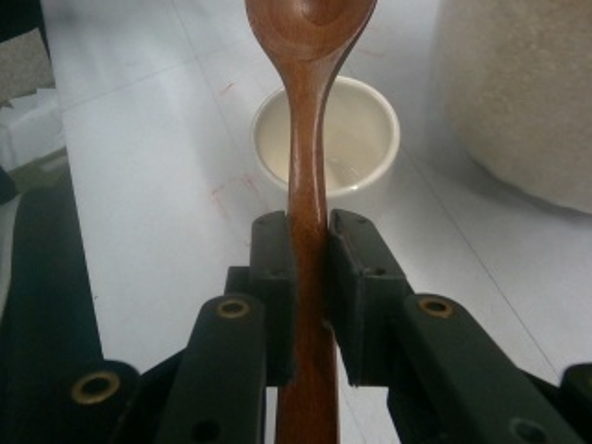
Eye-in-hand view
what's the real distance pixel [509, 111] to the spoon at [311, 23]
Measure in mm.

109 mm

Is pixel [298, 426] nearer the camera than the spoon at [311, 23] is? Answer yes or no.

yes

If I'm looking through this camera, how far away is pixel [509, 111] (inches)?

6.7 in

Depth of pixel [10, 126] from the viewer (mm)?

1024 mm

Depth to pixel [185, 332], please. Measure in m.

0.208 m

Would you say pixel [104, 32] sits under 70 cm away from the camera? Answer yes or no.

yes

